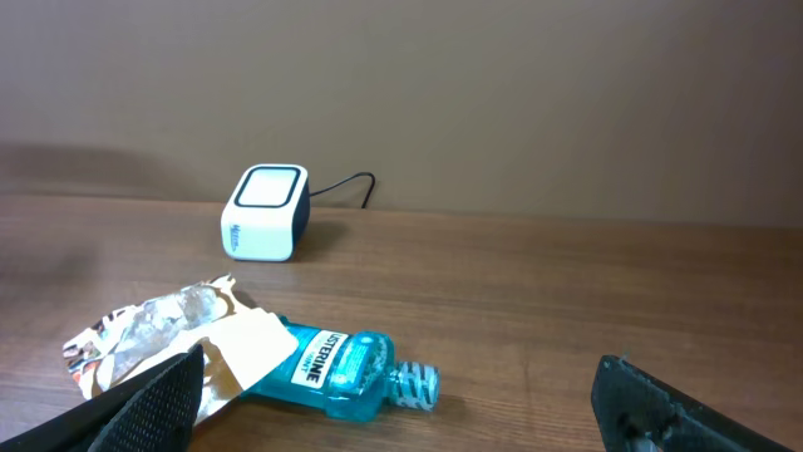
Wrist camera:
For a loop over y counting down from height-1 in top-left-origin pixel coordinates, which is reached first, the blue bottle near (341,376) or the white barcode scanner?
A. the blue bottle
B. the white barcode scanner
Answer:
A.
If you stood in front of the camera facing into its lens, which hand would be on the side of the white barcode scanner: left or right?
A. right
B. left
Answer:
A.
